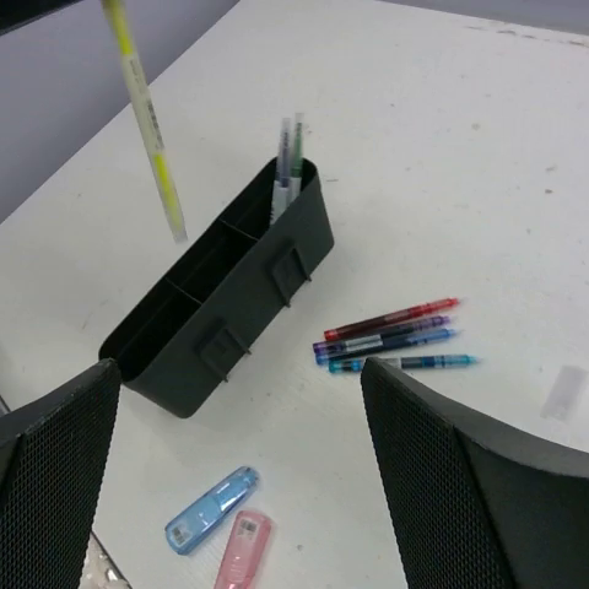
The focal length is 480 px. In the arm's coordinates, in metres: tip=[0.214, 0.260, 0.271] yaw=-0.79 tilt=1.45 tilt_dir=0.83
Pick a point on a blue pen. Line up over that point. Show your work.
Blue pen: pixel (199, 520)
Going straight down, the gripper lands at: (358, 505)
Offset right in the image ≈ -0.122 m
Offset up in the image ≈ -0.007 m
Image right, in the arm's axes = (cos(yaw), sin(yaw)) = (cos(-0.79), sin(-0.79)) = (0.704, -0.710)
Image up, in the arm's axes = (-sin(yaw), cos(yaw)) = (0.710, 0.704)
Move = offset right × image right + offset up × image up = -0.122 × (0.704, -0.710) + (-0.007) × (0.710, 0.704) = (-0.091, 0.082) m
New position = tip + move = (0.214, 0.260) + (-0.091, 0.082) = (0.123, 0.342) m
Length of the move = √((-0.091)² + 0.082²) = 0.122 m
Lined up before the move (within 0.02 m)? 0.122 ≥ 0.02, so no
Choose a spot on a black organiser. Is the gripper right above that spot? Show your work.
Black organiser: pixel (179, 342)
Going straight down, the gripper lands at: (358, 505)
Offset right in the image ≈ -0.110 m
Offset up in the image ≈ 0.108 m
Image right, in the arm's axes = (cos(yaw), sin(yaw)) = (cos(-0.79), sin(-0.79)) = (0.704, -0.710)
Image up, in the arm's axes = (-sin(yaw), cos(yaw)) = (0.710, 0.704)
Move = offset right × image right + offset up × image up = -0.110 × (0.704, -0.710) + 0.108 × (0.710, 0.704) = (-0.001, 0.154) m
New position = tip + move = (0.214, 0.260) + (-0.001, 0.154) = (0.213, 0.414) m
Length of the move = √((-0.001)² + 0.154²) = 0.154 m
Lined up (within 0.02 m)? 0.154 ≥ 0.02, so no
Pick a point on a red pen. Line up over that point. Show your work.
Red pen: pixel (365, 325)
Going straight down, the gripper lands at: (358, 505)
Offset right in the image ≈ 0.023 m
Offset up in the image ≈ 0.143 m
Image right, in the arm's axes = (cos(yaw), sin(yaw)) = (cos(-0.79), sin(-0.79)) = (0.704, -0.710)
Image up, in the arm's axes = (-sin(yaw), cos(yaw)) = (0.710, 0.704)
Move = offset right × image right + offset up × image up = 0.023 × (0.704, -0.710) + 0.143 × (0.710, 0.704) = (0.118, 0.084) m
New position = tip + move = (0.214, 0.260) + (0.118, 0.084) = (0.332, 0.344) m
Length of the move = √(0.118² + 0.084²) = 0.145 m
Lined up before the move (within 0.02 m)? 0.145 ≥ 0.02, so no
